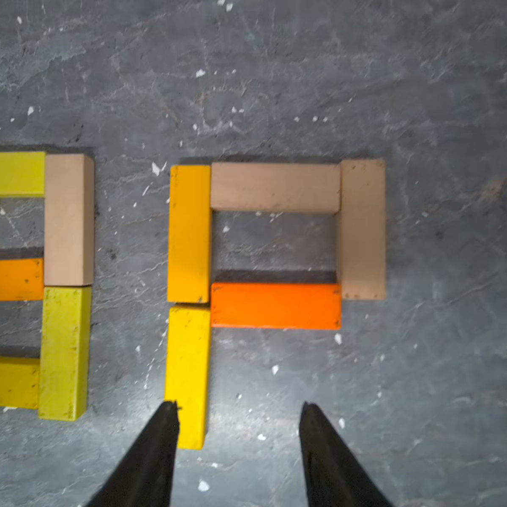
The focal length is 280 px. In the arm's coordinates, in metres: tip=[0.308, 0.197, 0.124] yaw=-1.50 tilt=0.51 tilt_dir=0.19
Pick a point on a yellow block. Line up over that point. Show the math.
Yellow block: pixel (191, 212)
Where the gripper would land: (254, 334)
Gap right in the image ≈ -0.044 m
Gap up in the image ≈ 0.082 m
Image right, in the arm's axes = (cos(yaw), sin(yaw)) = (cos(-1.50), sin(-1.50)) = (0.071, -0.997)
Image up, in the arm's axes = (-sin(yaw), cos(yaw)) = (0.997, 0.071)
Move = gap right * image right + gap up * image up = -0.044 * (0.071, -0.997) + 0.082 * (0.997, 0.071) = (0.079, 0.050) m
New position = tip + move = (0.308, 0.197) + (0.079, 0.050) = (0.387, 0.247) m
Length of the move = sqrt(0.079^2 + 0.050^2) = 0.093 m
Lined up to begin with (within 0.02 m)? 0.093 >= 0.02, so no
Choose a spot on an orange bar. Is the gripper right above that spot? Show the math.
Orange bar: pixel (247, 305)
Where the gripper would land: (254, 334)
Gap right in the image ≈ -0.004 m
Gap up in the image ≈ 0.021 m
Image right, in the arm's axes = (cos(yaw), sin(yaw)) = (cos(-1.50), sin(-1.50)) = (0.071, -0.997)
Image up, in the arm's axes = (-sin(yaw), cos(yaw)) = (0.997, 0.071)
Move = gap right * image right + gap up * image up = -0.004 * (0.071, -0.997) + 0.021 * (0.997, 0.071) = (0.021, 0.005) m
New position = tip + move = (0.308, 0.197) + (0.021, 0.005) = (0.329, 0.202) m
Length of the move = sqrt(0.021^2 + 0.005^2) = 0.022 m
Lined up (within 0.02 m)? 0.022 >= 0.02, so no
